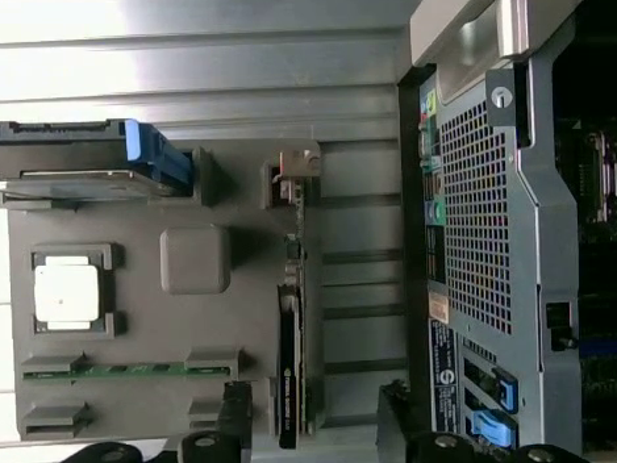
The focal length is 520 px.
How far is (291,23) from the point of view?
14.59 inches

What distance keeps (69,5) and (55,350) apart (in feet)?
0.80

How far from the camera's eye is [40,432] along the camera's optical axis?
33.3cm

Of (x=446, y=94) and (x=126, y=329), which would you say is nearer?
(x=446, y=94)

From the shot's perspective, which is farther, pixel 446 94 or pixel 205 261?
pixel 446 94

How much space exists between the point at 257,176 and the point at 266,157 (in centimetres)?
1.5

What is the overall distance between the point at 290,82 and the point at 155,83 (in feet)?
0.31

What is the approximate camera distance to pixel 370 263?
1.233 feet

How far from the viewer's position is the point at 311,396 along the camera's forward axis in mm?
321

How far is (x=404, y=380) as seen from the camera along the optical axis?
14.77 inches

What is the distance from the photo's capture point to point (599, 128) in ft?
1.19

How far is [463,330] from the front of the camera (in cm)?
29.8

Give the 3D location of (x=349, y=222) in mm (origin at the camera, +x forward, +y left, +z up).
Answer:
(375, -29, 6)

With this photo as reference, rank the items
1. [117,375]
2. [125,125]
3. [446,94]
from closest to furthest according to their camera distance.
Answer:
[125,125] → [446,94] → [117,375]

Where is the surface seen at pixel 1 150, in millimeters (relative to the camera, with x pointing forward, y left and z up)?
(208, 126, 33)

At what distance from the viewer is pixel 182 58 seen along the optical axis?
367 mm

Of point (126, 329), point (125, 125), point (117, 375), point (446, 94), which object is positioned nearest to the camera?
point (125, 125)

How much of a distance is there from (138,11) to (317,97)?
5.55 inches

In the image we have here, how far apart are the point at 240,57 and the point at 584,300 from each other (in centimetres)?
29.6

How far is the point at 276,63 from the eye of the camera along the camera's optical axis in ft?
1.22

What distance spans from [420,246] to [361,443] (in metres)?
0.15

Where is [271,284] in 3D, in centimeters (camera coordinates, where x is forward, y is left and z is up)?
(36.6, 2.6, -3.8)
